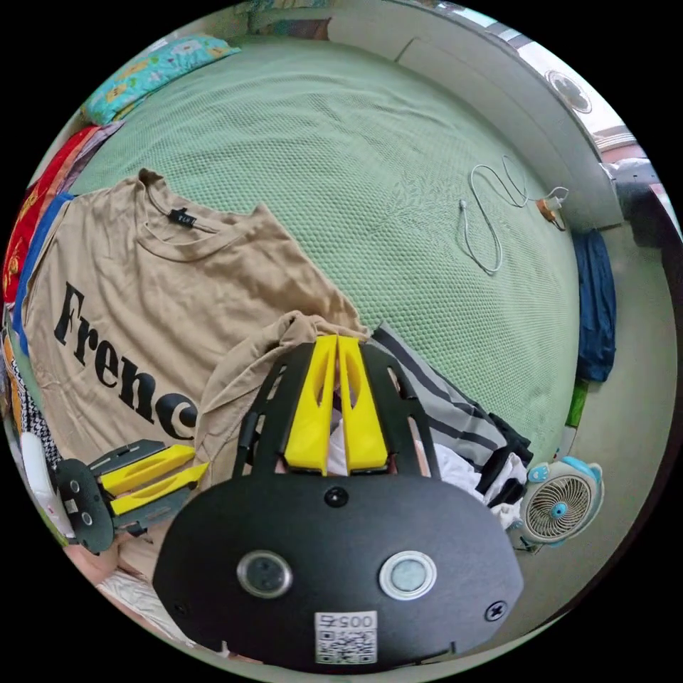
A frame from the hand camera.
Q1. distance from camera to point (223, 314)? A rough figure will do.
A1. about 17 cm

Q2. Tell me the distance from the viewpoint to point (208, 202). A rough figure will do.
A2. about 16 cm

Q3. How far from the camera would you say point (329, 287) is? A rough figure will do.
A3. about 17 cm

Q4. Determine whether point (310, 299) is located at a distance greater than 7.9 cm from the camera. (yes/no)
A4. yes

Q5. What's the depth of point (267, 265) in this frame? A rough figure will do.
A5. about 17 cm

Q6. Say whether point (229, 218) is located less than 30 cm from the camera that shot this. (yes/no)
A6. yes

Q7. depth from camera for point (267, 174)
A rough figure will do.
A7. about 17 cm

